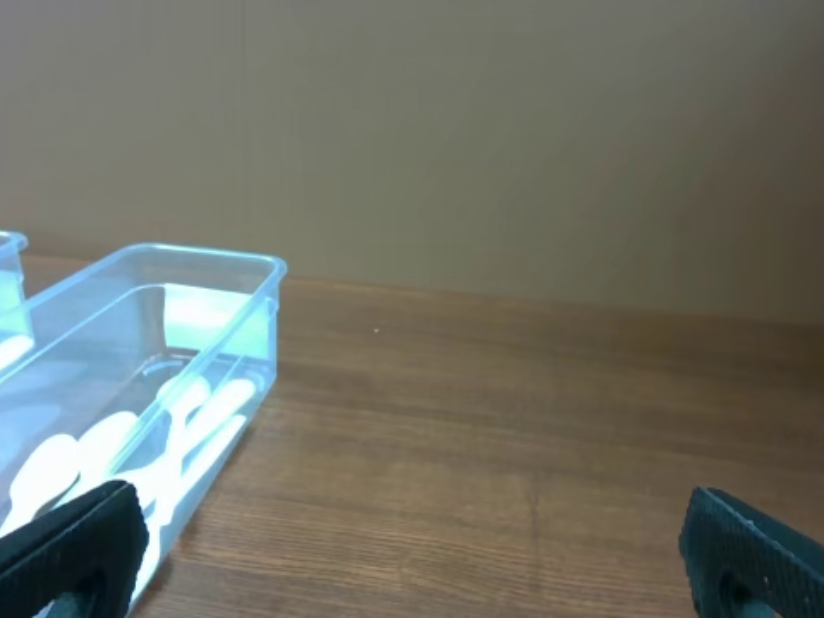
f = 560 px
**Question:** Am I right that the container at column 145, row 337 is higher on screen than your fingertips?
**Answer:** Yes.

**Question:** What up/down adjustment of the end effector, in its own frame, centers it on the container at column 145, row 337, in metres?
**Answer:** 0.140 m down.

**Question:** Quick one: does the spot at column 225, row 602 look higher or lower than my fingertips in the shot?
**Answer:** Lower.

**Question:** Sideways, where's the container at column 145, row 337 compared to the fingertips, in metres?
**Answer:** 0.221 m to the left.

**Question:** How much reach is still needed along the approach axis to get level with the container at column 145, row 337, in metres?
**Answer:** 0.329 m.

